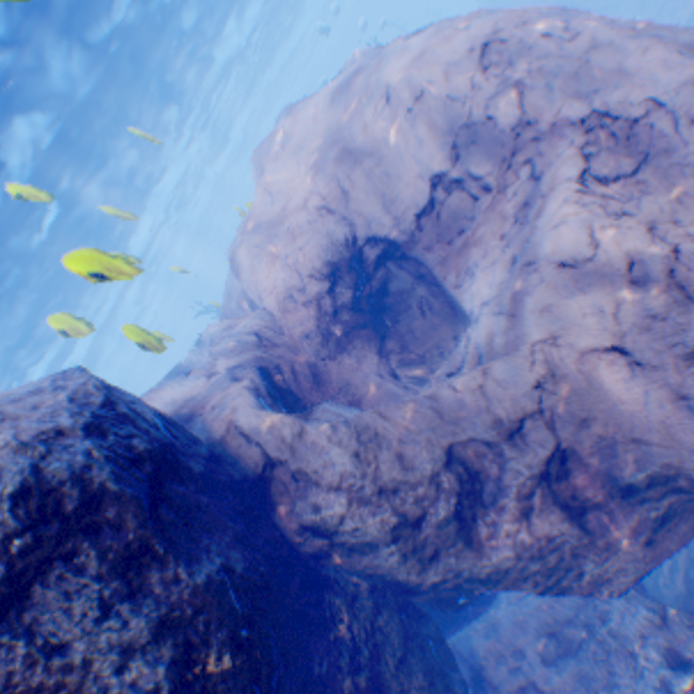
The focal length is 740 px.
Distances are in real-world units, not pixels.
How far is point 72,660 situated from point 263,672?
1.37 metres

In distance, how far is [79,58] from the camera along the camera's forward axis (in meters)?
17.8

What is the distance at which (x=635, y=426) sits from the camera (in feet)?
19.7

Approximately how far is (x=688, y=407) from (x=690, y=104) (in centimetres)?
272

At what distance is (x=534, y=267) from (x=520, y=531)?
7.30 feet

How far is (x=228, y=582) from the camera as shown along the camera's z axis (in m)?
4.65

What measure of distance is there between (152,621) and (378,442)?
8.38ft

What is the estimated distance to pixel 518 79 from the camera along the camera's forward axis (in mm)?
7274

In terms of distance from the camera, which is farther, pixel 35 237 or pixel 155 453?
pixel 35 237

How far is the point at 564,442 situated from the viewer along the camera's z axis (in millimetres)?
6249

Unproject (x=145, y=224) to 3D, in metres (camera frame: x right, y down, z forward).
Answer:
(-9.89, -6.02, 35.63)

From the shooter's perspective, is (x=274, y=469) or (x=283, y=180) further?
(x=283, y=180)

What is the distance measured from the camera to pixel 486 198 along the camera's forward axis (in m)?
7.38

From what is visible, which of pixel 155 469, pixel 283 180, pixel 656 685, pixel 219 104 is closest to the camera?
pixel 155 469

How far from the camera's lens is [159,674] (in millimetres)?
3850

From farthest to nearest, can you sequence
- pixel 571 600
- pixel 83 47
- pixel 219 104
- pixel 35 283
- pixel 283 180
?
pixel 219 104
pixel 35 283
pixel 83 47
pixel 283 180
pixel 571 600

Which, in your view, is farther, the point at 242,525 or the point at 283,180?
the point at 283,180

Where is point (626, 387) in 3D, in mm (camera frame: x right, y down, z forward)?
(2187, 315, 5860)

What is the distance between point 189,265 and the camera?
6085cm

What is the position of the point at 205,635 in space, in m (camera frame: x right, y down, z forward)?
(-0.81, 1.63, 4.15)

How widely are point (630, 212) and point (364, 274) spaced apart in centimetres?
303

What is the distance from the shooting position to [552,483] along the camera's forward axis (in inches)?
245

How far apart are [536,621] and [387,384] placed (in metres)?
3.18
